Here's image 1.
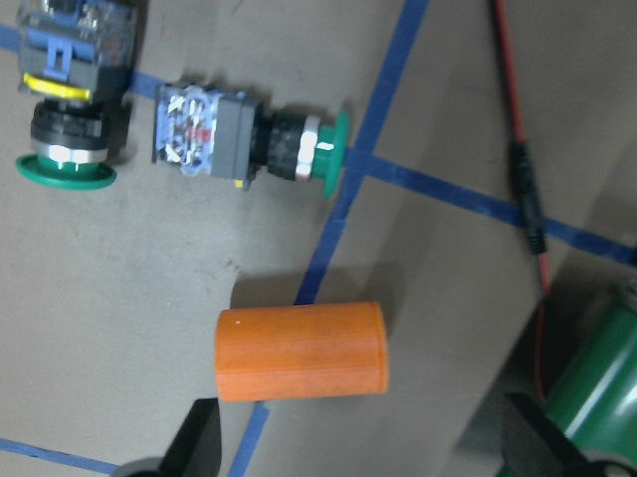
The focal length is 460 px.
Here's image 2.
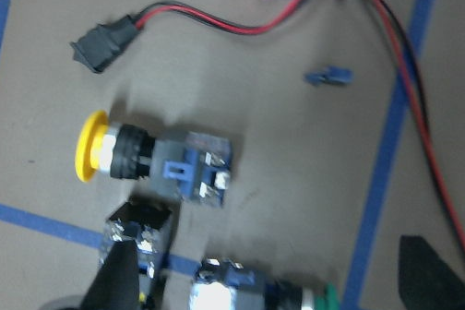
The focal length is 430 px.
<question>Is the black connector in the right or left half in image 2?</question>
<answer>left</answer>
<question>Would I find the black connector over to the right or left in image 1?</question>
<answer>right</answer>
